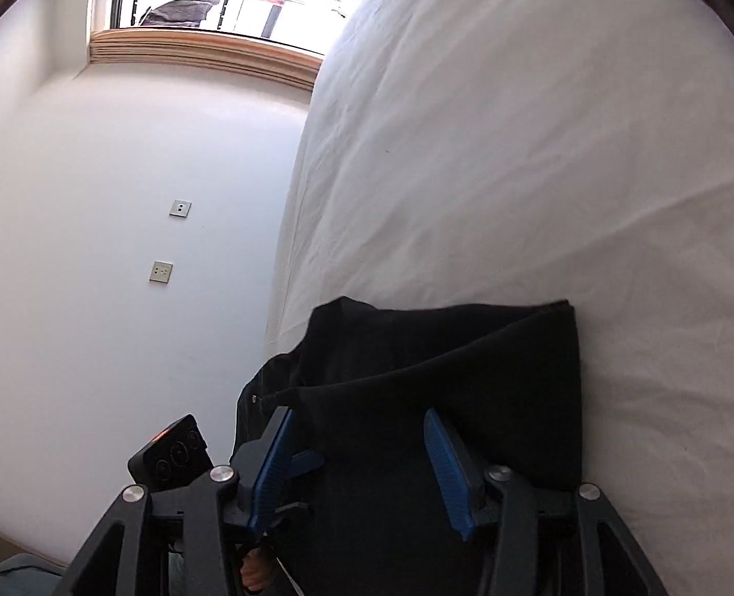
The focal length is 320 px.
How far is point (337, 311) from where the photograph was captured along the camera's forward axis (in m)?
0.216

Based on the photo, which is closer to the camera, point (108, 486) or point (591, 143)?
point (591, 143)

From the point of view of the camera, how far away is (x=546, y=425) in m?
0.080

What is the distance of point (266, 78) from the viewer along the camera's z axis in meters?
1.780

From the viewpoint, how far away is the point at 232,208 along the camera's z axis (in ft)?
4.750

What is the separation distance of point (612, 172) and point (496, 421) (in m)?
0.091

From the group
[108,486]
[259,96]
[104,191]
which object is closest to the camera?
[108,486]

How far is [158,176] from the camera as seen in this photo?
50.51 inches

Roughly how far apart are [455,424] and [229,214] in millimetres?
1571

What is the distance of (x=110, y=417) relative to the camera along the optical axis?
0.902 meters

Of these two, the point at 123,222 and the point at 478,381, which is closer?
the point at 478,381

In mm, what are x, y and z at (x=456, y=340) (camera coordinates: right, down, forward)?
(36, 17, 125)

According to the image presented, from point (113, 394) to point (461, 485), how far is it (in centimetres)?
139.6

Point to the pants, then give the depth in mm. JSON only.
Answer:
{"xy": [436, 365], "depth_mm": 115}

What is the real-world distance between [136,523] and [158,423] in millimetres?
1319

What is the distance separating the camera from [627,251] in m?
0.068

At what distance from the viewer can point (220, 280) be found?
1.323m

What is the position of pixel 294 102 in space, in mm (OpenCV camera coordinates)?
(-487, -1384, 1882)
